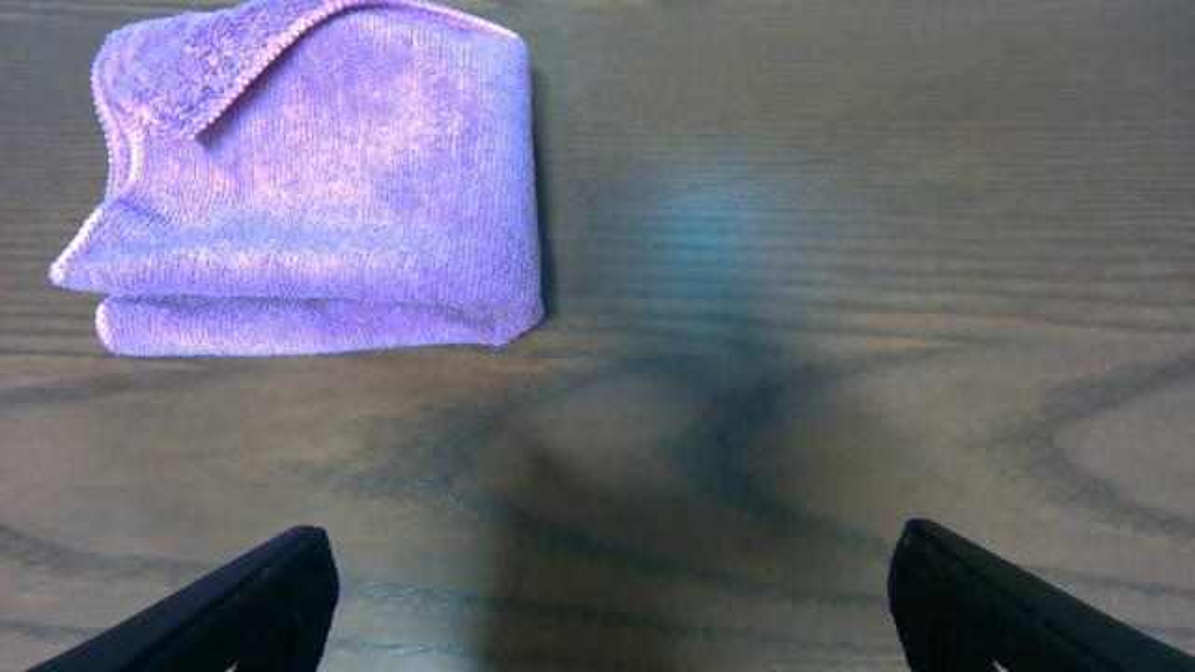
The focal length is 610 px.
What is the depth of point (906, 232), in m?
0.232
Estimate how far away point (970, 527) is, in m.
0.188
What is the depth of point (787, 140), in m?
0.251
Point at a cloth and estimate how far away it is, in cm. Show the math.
Location: (309, 224)
Opposite edges: (109, 179), (533, 173)
Apparent size = √((533 - 109)² + (179 - 173)²) = 424 px
True size ≈ 14.9 cm
Depth = focal length × true size / apparent size = 610 × 14.9 / 424 = 21.4 cm
